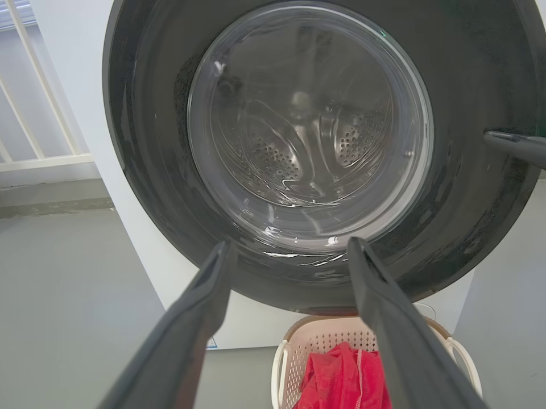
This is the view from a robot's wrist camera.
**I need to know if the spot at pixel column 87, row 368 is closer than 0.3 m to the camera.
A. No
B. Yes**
A

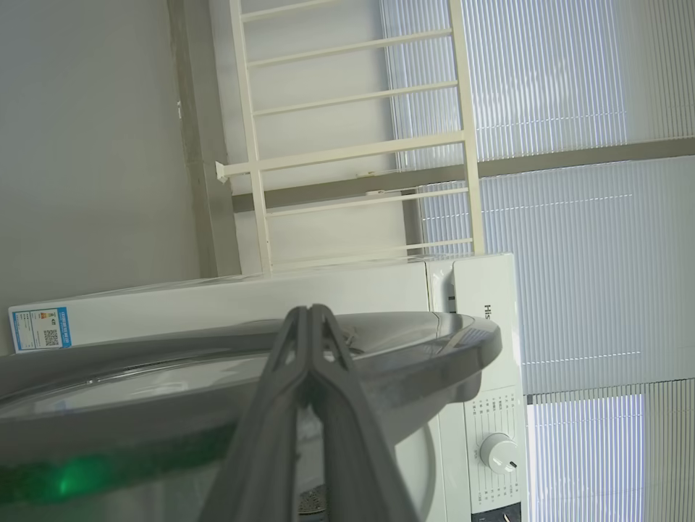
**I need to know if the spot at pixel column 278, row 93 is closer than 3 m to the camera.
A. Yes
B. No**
A

